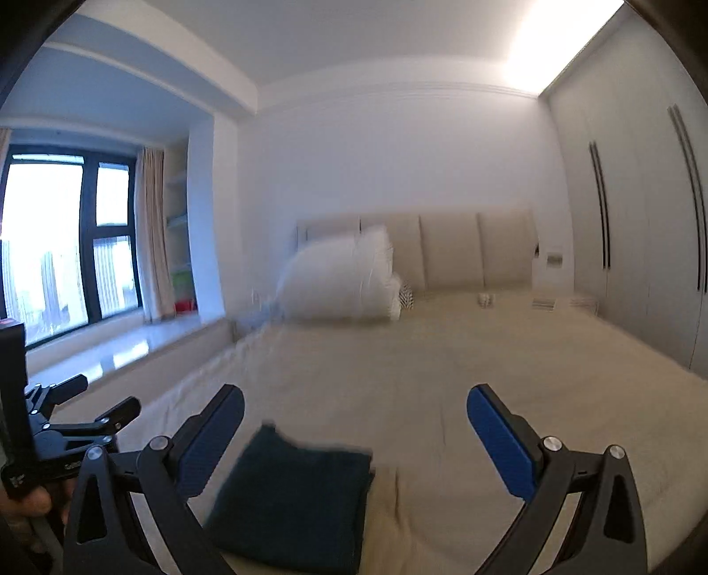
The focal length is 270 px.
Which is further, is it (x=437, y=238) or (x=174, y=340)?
(x=437, y=238)

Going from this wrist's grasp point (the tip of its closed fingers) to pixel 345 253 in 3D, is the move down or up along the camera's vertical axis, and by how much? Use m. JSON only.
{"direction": "up", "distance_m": 0.320}

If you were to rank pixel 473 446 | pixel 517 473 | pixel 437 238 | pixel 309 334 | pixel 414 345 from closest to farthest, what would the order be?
pixel 517 473, pixel 473 446, pixel 414 345, pixel 309 334, pixel 437 238

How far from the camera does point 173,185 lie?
1.992 m

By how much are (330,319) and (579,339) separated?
3.784 feet

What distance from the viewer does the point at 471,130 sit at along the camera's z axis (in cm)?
192.0

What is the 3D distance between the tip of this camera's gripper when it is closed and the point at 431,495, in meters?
0.341

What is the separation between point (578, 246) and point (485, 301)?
5.142 ft

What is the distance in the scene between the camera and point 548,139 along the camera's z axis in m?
1.865

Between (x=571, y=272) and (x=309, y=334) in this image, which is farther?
(x=571, y=272)

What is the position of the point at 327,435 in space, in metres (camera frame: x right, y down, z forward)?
(-0.054, 0.265, 0.523)

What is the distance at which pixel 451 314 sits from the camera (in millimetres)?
1370

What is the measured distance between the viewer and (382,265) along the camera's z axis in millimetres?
1343

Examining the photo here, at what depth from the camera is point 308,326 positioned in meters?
1.359

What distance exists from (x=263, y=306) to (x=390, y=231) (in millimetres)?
1126

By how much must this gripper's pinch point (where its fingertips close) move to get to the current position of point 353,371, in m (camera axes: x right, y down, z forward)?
(-0.001, 0.157, 0.697)

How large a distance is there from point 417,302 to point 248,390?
1.272 m

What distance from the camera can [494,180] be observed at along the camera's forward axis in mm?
2002

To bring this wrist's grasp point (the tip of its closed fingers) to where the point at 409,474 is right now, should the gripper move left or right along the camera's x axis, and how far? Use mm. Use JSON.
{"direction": "right", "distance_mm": 92}

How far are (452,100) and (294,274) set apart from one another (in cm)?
218.2

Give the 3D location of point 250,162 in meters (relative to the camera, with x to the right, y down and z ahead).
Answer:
(-0.956, -1.346, 2.139)

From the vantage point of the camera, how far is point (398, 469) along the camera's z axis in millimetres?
405

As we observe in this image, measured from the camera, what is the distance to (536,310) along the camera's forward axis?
124.6 centimetres

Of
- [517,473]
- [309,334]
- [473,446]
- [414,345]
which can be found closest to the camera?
[517,473]

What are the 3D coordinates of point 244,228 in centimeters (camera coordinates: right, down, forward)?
(-98.9, -72.3, 226.6)

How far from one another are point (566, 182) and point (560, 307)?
1.740m

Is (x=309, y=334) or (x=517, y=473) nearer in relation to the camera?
(x=517, y=473)
